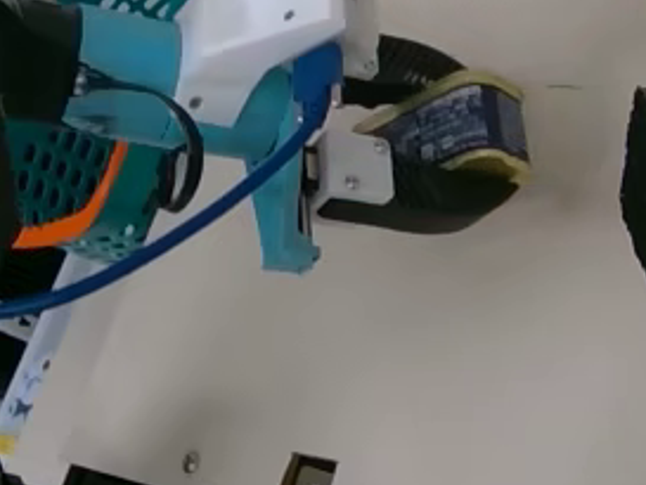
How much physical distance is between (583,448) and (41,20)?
0.320m

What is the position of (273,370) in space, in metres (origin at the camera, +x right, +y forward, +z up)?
(-0.032, 0.626, -0.082)

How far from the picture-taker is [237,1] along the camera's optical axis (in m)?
0.387

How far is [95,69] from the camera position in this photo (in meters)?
0.394

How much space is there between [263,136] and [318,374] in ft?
0.746

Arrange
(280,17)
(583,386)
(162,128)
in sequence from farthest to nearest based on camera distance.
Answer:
(583,386), (162,128), (280,17)

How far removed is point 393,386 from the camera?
1.817 feet

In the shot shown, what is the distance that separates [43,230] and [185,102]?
447 millimetres

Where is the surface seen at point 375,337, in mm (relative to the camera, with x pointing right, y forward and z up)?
(32, 579, -57)

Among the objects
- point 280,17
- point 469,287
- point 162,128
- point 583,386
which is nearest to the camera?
point 280,17

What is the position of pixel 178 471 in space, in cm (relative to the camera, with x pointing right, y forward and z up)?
(-9.5, 64.4, -15.0)

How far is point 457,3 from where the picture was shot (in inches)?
25.93

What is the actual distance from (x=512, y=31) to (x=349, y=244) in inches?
7.11

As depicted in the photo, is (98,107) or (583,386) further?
(583,386)

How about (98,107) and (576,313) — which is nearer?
(98,107)

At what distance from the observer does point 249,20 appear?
379mm

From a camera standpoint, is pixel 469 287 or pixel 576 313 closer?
pixel 576 313

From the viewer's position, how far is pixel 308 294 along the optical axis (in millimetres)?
634

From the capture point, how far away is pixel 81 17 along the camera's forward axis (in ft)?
1.289

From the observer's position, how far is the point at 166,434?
0.669m

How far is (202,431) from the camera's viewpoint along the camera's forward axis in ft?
2.120

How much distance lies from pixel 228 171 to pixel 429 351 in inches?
11.02

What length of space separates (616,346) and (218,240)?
1.139 ft
